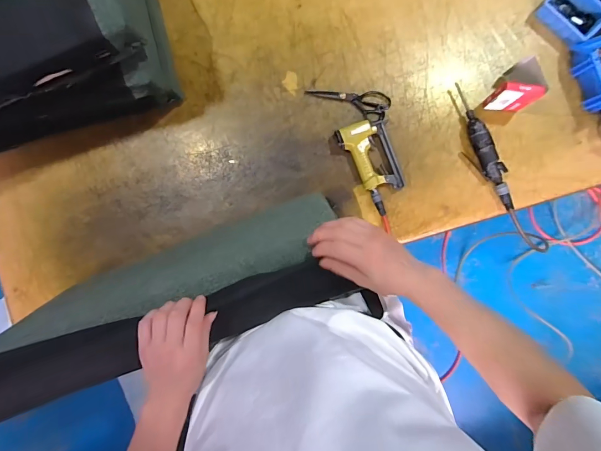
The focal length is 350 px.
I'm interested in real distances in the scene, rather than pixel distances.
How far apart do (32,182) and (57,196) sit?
8.1 cm

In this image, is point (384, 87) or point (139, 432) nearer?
point (139, 432)

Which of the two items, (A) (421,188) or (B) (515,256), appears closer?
(A) (421,188)

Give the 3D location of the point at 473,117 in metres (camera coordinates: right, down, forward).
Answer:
(0.436, -0.272, 0.880)

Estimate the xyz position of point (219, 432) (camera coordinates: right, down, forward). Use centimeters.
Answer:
(-8.7, 22.0, 38.0)

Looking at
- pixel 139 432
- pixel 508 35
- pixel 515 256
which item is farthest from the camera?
pixel 515 256

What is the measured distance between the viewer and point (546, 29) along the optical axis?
876 mm

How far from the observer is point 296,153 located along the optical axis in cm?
92.2

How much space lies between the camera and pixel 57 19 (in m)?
0.638

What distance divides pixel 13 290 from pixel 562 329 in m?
1.966

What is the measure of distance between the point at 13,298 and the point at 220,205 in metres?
0.622

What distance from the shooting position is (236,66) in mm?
928

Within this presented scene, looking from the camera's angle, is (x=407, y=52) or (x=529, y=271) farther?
(x=529, y=271)

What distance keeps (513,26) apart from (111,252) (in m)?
1.219

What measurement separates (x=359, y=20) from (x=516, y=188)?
0.596 meters

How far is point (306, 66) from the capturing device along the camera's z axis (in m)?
0.921

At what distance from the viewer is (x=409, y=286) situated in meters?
0.465

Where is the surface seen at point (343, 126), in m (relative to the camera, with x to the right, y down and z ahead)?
(0.113, -0.263, 0.919)

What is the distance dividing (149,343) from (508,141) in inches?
37.12

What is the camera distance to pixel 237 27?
3.043ft

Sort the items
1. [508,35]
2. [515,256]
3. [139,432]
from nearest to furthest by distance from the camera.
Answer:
1. [139,432]
2. [508,35]
3. [515,256]

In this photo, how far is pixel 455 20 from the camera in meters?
0.898

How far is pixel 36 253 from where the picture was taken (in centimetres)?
97.1
